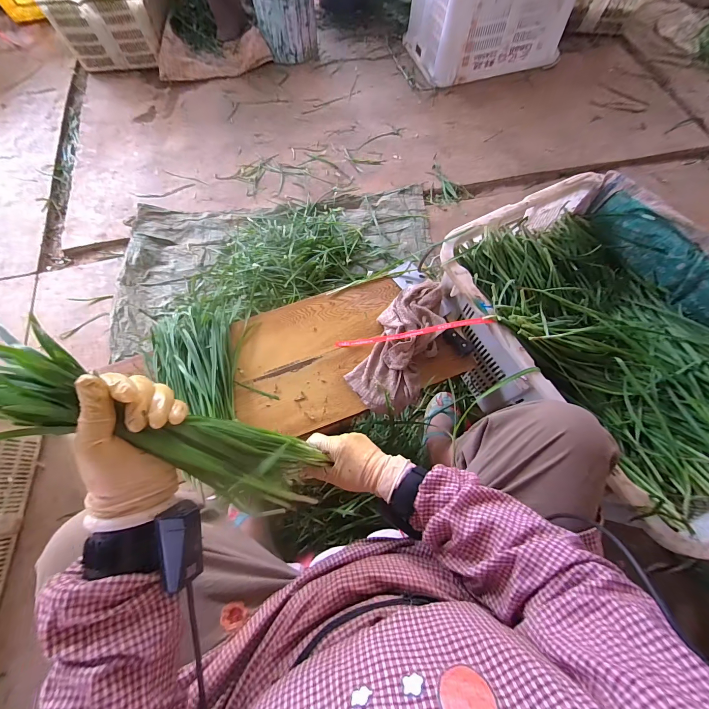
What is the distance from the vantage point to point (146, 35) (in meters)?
1.399

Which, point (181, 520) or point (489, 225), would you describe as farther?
point (489, 225)

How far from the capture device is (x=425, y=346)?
68.4cm

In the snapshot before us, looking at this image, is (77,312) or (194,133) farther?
(194,133)

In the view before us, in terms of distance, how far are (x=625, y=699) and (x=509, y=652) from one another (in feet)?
0.216

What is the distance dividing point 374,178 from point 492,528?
1.261m

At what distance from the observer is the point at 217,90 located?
1424mm

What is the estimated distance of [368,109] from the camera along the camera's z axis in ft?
4.639

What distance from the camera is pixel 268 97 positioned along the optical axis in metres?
1.420

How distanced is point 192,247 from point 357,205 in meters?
0.622

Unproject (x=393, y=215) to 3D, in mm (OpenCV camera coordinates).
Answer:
(147, -524, 1170)

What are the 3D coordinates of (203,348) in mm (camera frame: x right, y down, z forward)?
(-327, -14, 674)

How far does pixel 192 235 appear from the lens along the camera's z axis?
43.83 inches

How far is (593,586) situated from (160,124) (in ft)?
6.382

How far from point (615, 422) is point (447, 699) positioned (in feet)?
1.953

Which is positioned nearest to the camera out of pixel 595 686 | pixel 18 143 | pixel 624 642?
pixel 595 686

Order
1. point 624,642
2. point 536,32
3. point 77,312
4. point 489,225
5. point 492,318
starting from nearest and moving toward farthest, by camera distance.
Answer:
1. point 624,642
2. point 492,318
3. point 489,225
4. point 77,312
5. point 536,32

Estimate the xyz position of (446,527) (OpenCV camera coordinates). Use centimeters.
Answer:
(10.7, 20.2, 36.3)

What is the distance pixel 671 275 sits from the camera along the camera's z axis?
0.718 meters

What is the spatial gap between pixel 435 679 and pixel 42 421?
36.2 centimetres

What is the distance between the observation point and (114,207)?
1.164 meters

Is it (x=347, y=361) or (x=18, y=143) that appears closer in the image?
(x=347, y=361)

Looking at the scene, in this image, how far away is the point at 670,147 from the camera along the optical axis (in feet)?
4.526
